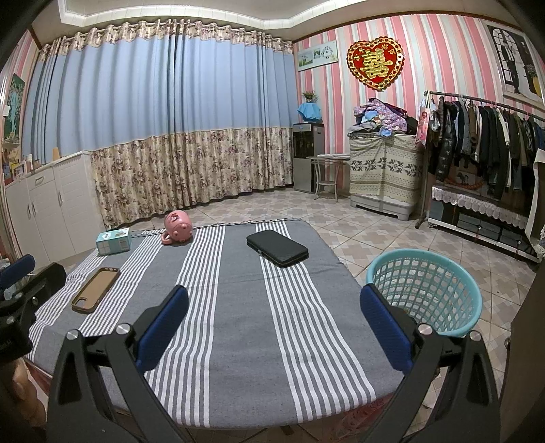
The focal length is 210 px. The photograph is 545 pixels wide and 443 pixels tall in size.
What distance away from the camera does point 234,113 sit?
2.478 m

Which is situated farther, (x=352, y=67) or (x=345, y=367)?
(x=352, y=67)

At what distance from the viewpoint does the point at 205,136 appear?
7.756 ft

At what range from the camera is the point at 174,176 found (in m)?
2.251

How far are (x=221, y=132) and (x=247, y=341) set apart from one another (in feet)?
8.769

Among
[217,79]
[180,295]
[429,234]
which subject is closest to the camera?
[180,295]

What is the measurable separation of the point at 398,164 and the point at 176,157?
7.878 feet

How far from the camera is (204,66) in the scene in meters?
2.006

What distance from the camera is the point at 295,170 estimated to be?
10.192ft

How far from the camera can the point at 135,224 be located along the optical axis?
2070 mm

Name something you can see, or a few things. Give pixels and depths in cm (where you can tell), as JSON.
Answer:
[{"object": "black wallet-looking case", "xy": [277, 248], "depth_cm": 46.4}, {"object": "pink mug", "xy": [178, 227], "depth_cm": 51.4}, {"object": "teal basket", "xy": [426, 293], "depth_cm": 38.1}, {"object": "striped cloth", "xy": [238, 307], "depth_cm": 31.2}, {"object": "small blue box", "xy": [113, 241], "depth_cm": 46.6}, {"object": "phone case", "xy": [95, 290]}]

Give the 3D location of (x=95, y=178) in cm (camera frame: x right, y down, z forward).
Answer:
(-188.2, -47.5, 158.5)

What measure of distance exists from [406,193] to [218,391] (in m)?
2.149

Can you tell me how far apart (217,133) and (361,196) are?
1910 millimetres

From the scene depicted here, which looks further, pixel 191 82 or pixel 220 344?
pixel 191 82

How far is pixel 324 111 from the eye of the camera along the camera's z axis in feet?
8.867

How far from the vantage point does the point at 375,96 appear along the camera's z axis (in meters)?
2.036

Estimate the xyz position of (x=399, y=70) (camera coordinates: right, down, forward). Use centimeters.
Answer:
(148.7, -180.0, 163.1)
